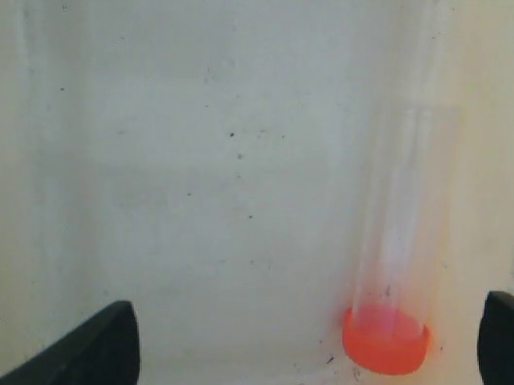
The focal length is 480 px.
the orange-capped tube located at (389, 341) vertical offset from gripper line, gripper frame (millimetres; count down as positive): 47
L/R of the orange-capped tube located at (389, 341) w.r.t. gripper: right
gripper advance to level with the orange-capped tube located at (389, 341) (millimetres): 58
